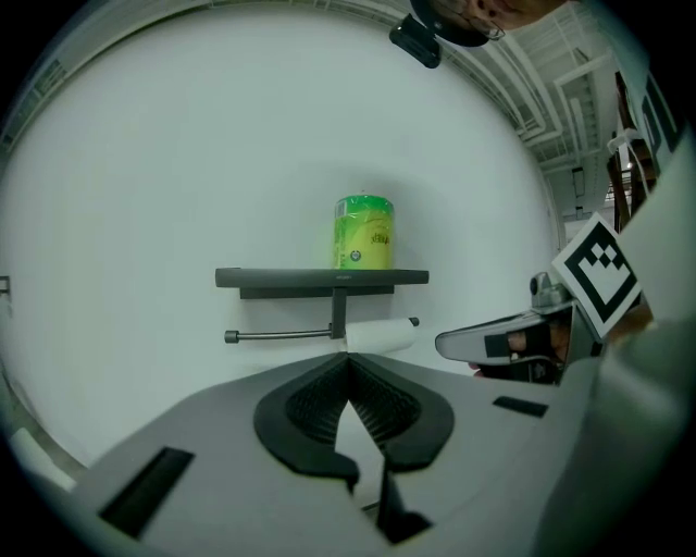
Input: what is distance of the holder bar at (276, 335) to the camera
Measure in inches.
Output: Close to 7.3 inches.
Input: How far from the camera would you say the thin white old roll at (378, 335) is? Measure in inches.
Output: About 8.5 inches.
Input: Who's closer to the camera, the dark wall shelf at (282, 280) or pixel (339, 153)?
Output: The dark wall shelf at (282, 280) is nearer the lens.
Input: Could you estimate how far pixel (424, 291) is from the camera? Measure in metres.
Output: 0.349 metres or so.
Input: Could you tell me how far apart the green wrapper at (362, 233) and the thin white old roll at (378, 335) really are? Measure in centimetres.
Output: Best guess: 14.0 centimetres.
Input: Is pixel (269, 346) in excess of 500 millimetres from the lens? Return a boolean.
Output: false
